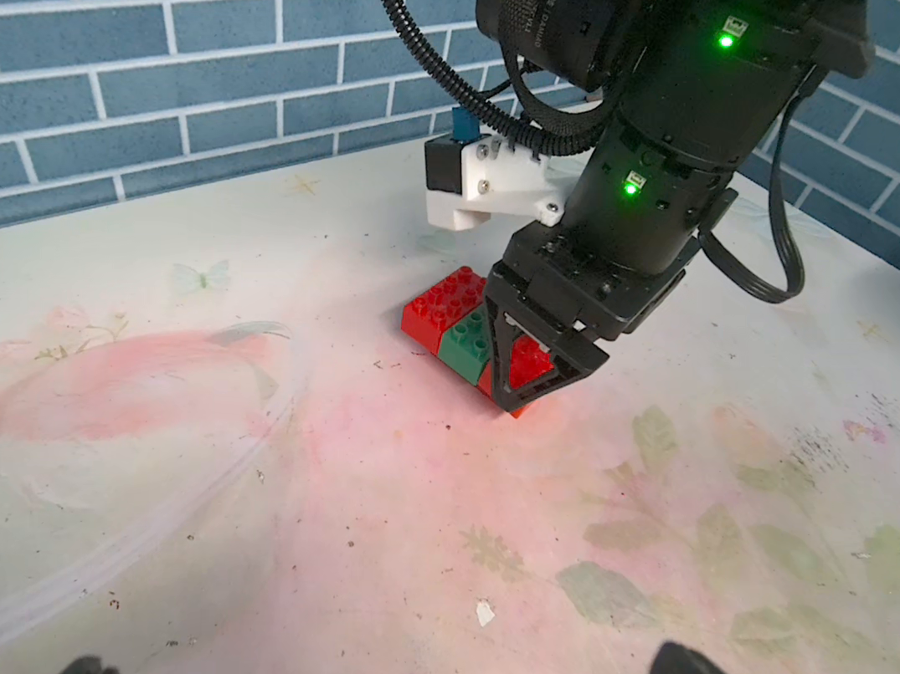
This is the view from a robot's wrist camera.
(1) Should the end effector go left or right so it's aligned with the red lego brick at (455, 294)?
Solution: right
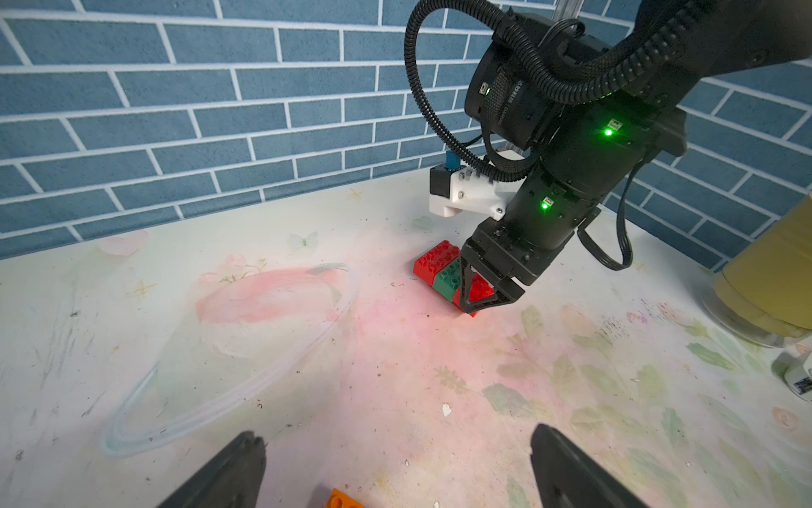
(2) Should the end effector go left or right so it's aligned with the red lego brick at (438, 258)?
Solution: right
